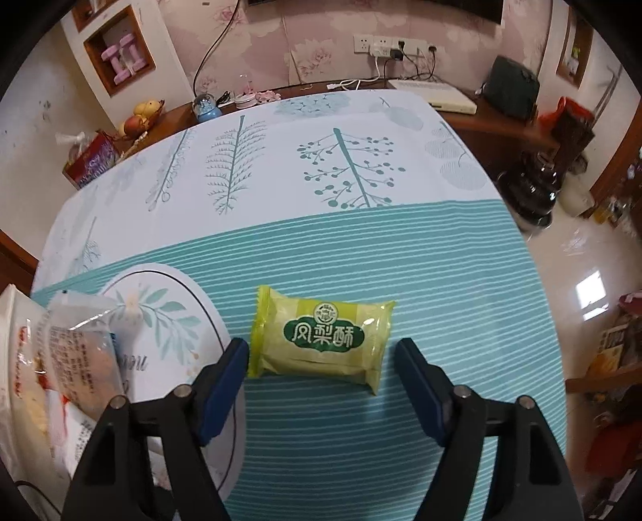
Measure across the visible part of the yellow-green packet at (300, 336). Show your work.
Real span ~ 6.6 cm
Edges: (251, 330), (385, 347)
Span in pixels = sqrt((385 - 251)**2 + (347 - 330)**2) = 135 px
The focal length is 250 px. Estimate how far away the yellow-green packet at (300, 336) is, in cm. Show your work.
Depth = focal length * real span / span in pixels = 250 * 6.6 / 135 = 12.2 cm
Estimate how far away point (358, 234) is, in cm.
15.4
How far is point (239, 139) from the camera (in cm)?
21.7
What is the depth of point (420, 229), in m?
0.15
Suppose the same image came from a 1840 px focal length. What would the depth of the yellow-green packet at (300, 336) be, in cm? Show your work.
Depth = focal length * real span / span in pixels = 1840 * 6.6 / 135 = 90.0 cm
